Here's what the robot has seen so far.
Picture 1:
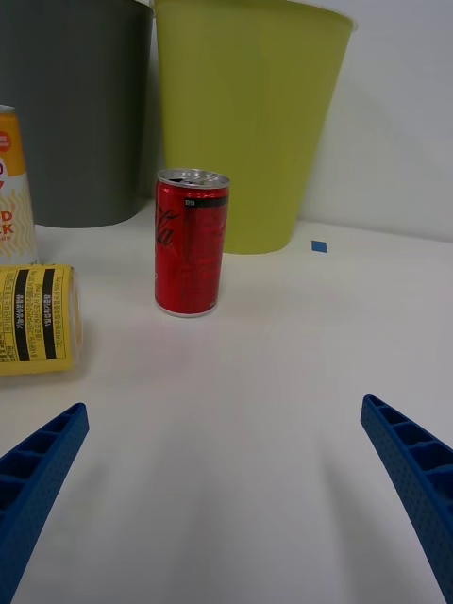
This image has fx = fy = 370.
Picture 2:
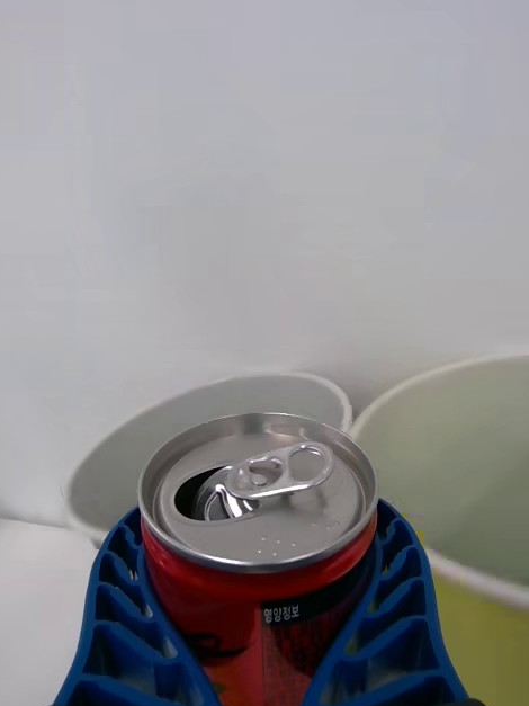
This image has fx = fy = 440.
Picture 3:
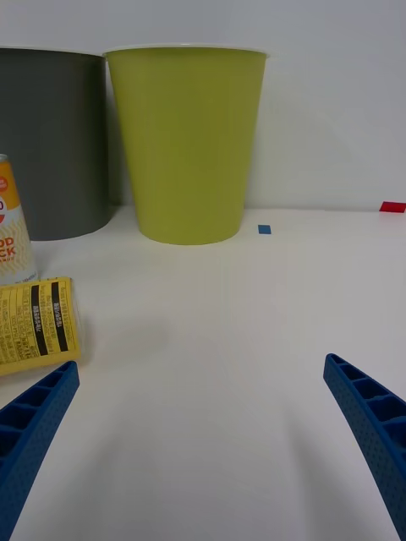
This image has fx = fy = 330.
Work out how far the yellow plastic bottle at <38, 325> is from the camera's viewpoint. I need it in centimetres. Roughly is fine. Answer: 22 centimetres.
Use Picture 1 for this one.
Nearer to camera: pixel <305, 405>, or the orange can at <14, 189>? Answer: Pixel <305, 405>.
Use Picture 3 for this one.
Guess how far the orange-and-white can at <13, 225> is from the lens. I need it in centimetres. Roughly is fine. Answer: 31 centimetres.
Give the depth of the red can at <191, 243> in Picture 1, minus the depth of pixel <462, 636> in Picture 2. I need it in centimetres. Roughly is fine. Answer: 8 centimetres.
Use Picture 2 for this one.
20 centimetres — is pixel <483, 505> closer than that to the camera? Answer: No.
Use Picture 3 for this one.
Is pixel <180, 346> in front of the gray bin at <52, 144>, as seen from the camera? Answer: Yes.
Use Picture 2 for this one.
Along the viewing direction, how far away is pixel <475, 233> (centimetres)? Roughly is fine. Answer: 28 centimetres.
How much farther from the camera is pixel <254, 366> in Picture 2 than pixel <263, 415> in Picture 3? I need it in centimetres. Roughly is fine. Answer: 17 centimetres.
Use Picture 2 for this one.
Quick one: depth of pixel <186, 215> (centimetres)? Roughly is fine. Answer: 36 centimetres.
